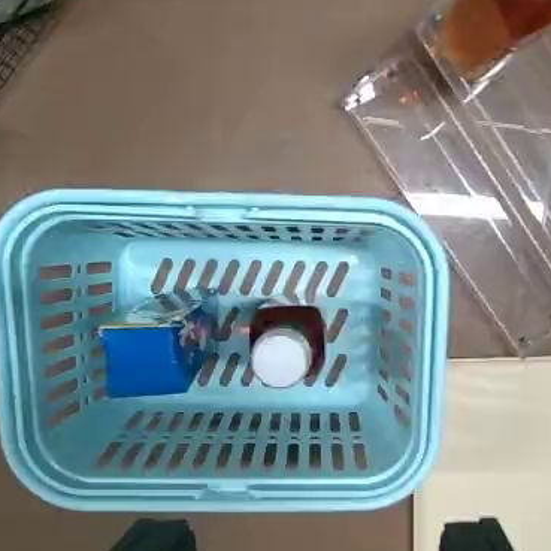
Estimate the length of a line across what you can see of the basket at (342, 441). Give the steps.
Physical size ≈ 23.0 cm
Edges: (217, 193), (217, 509)
Apparent size = 509 − 193 = 316 px
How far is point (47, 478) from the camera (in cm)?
42.1
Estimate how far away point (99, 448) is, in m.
0.479
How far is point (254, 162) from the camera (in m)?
0.561
